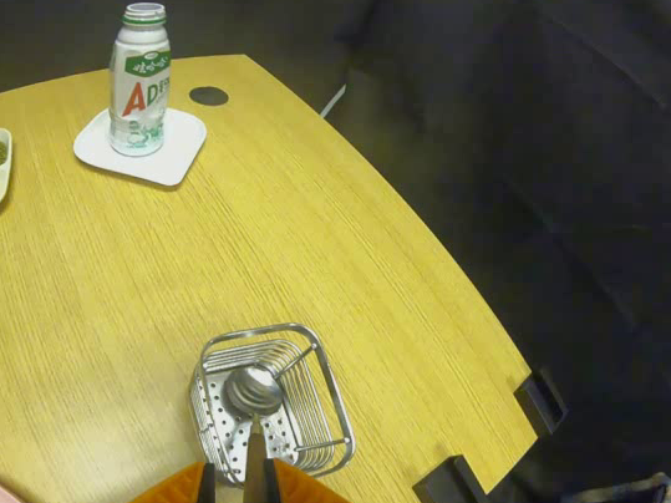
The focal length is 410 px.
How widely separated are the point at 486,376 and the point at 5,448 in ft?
1.471

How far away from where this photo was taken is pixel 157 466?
22.6 centimetres

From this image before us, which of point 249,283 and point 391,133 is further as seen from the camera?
point 391,133

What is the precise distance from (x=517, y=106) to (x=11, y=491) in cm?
88.1

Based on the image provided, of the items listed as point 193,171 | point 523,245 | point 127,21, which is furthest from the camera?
point 523,245

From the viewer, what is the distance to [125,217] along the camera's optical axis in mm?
359

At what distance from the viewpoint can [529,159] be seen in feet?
2.229

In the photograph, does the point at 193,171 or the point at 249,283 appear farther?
the point at 193,171

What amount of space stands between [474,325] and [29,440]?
0.448 metres

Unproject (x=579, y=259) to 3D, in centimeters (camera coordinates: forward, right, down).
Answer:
(67.4, 46.5, -0.3)

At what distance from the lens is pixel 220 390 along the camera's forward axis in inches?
10.59

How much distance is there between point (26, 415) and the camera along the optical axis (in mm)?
206

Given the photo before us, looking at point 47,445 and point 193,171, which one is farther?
point 193,171

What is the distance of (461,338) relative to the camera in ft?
1.377

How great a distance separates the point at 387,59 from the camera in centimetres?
76.8

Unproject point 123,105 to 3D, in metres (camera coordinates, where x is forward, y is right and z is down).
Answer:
(0.354, -0.202, -0.181)

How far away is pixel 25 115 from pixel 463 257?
33.72 inches

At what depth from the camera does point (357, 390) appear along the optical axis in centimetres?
33.2

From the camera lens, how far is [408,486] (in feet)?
0.946

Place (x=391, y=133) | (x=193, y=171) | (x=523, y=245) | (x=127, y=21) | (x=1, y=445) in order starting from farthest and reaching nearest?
(x=391, y=133), (x=523, y=245), (x=193, y=171), (x=127, y=21), (x=1, y=445)

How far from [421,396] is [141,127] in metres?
0.422

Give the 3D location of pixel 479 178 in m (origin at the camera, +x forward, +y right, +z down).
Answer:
(0.770, 0.291, -0.170)

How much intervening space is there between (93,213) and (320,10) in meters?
0.619
